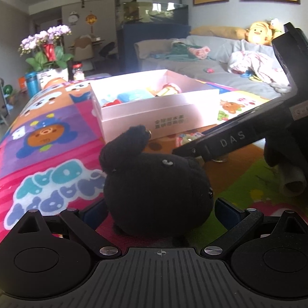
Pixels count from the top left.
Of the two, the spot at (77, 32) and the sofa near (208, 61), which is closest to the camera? The sofa near (208, 61)
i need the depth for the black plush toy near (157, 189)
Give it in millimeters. 108 mm
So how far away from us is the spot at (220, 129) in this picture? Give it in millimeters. 141 mm
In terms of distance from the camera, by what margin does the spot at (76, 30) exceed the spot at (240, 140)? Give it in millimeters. 3906 mm
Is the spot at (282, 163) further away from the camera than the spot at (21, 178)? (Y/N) N
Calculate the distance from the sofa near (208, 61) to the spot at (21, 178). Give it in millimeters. 1641 mm
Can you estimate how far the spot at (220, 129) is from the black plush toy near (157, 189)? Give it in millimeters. 75 mm
